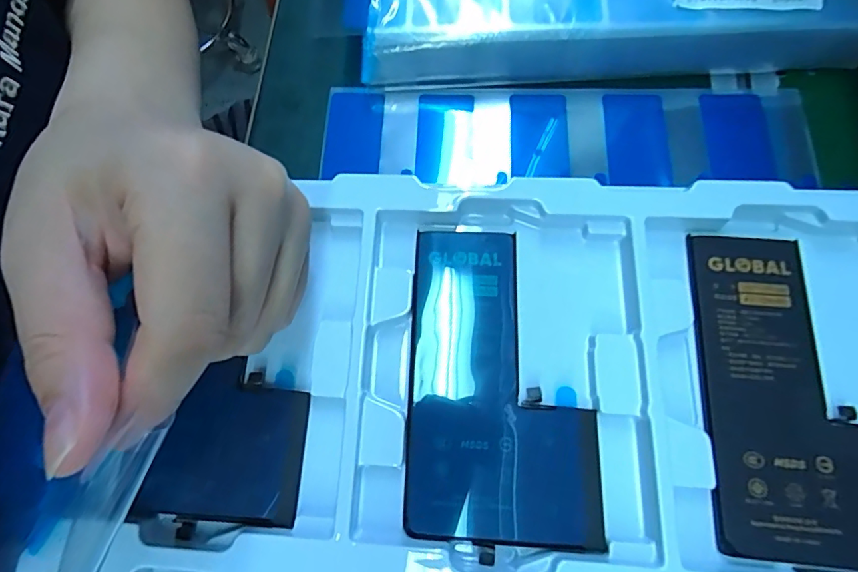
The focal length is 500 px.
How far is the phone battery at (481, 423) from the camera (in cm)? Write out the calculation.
Edges: (508, 233), (495, 546)
Actual span ≈ 11.5 cm
Apparent span = √((508 − 495)² + (546 − 233)²) = 313 px
Depth = focal length × actual span ÷ apparent span = 500 × 11.5 ÷ 313 = 18.4 cm
